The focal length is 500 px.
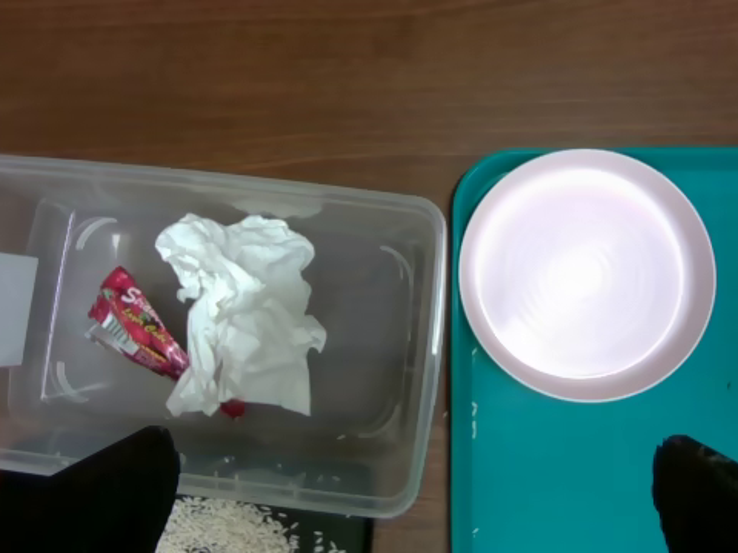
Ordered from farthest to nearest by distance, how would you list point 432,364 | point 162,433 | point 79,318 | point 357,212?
point 79,318 > point 357,212 > point 432,364 > point 162,433

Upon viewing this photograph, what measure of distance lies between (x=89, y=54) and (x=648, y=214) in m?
0.481

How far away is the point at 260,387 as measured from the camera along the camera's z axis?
0.361 metres

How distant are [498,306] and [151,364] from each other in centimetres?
25.7

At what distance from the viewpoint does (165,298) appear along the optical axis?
408 millimetres

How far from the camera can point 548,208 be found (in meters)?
0.377

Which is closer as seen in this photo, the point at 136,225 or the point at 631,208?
the point at 631,208

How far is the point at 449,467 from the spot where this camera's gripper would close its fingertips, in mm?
300

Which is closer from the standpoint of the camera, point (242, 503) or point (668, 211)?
point (668, 211)

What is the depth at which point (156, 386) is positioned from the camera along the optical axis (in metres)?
0.404

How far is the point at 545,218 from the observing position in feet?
1.236

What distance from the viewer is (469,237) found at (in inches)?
14.61

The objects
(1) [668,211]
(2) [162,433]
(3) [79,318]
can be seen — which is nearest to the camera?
(2) [162,433]

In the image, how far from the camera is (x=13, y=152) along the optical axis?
0.449 metres

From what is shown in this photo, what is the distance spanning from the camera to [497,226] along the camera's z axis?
378 mm

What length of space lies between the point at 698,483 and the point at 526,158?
1.103ft

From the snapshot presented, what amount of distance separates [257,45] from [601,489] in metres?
0.448

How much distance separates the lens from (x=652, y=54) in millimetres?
383

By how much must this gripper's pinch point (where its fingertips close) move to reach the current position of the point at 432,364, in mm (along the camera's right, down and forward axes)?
(29, 17, 191)

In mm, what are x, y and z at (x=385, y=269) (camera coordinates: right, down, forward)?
(13, -5, 392)

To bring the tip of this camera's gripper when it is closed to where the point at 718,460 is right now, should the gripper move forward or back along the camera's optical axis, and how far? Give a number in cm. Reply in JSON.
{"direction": "back", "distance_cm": 2.1}

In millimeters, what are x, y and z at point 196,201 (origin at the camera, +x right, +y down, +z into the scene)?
(-122, -53, 369)

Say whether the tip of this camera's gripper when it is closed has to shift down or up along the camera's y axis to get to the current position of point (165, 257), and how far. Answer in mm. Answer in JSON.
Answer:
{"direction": "up", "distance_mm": 47}

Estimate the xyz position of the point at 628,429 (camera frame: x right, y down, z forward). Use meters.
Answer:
(0.194, 0.115, 0.355)

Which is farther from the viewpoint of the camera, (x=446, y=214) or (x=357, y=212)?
(x=446, y=214)

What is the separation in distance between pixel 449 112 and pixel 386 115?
0.168ft

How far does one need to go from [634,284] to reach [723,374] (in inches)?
3.70
